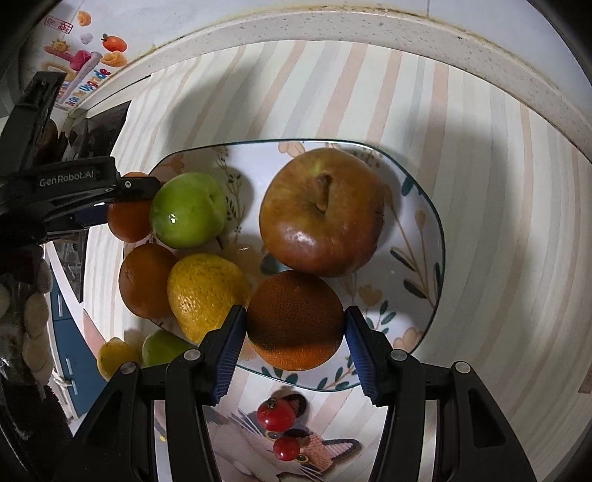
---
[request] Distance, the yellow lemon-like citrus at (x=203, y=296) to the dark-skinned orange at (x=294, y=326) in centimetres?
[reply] About 5.7 centimetres.
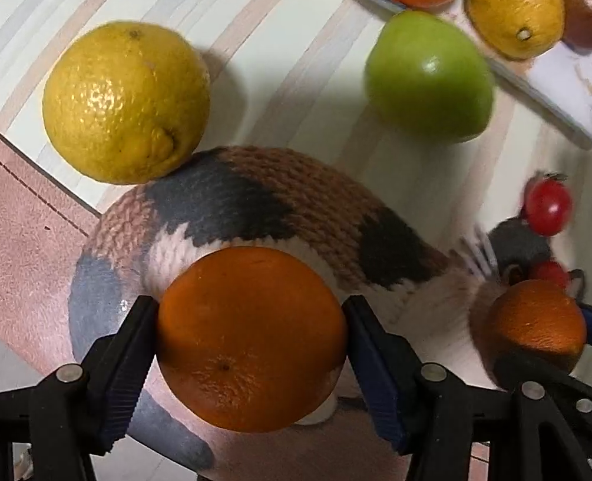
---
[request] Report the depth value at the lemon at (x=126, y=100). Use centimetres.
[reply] About 9.0 centimetres.
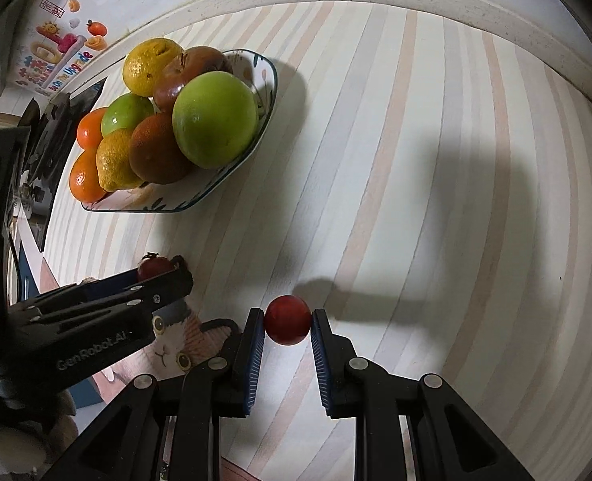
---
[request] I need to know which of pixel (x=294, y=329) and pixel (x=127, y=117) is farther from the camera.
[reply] Pixel (x=127, y=117).
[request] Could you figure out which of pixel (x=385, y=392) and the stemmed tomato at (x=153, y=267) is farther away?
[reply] The stemmed tomato at (x=153, y=267).
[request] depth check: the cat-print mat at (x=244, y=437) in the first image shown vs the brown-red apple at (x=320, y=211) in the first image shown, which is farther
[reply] The cat-print mat.
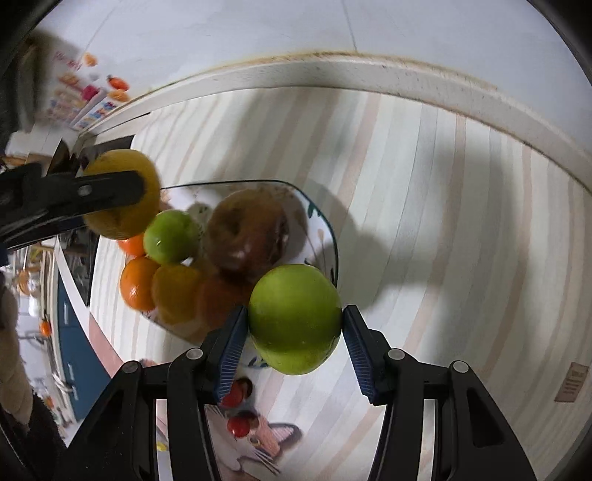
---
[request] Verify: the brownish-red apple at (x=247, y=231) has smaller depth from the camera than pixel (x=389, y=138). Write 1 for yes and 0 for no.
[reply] 1
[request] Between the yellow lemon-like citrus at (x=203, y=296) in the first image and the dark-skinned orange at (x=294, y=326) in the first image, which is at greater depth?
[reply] The yellow lemon-like citrus.
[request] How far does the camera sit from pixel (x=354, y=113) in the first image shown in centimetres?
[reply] About 15.2 centimetres.
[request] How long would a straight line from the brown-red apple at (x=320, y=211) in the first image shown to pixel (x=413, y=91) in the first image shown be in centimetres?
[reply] About 14.9 centimetres.
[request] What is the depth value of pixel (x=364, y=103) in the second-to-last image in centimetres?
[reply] About 15.3 centimetres.
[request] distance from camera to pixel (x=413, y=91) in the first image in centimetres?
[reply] About 13.5 centimetres.
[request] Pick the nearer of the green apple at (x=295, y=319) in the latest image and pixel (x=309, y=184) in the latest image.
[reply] The green apple at (x=295, y=319) in the latest image.
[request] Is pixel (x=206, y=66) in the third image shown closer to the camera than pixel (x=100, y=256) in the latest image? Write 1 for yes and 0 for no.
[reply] 1
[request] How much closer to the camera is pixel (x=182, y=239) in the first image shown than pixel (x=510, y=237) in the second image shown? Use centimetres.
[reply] 3.8 centimetres.
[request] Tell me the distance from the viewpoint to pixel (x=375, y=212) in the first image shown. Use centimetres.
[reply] About 9.5 centimetres.
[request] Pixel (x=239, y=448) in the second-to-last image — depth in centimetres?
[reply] About 13.8 centimetres.
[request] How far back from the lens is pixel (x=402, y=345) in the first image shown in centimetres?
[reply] About 11.5 centimetres.
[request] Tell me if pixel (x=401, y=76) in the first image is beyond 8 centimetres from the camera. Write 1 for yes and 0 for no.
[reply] 1
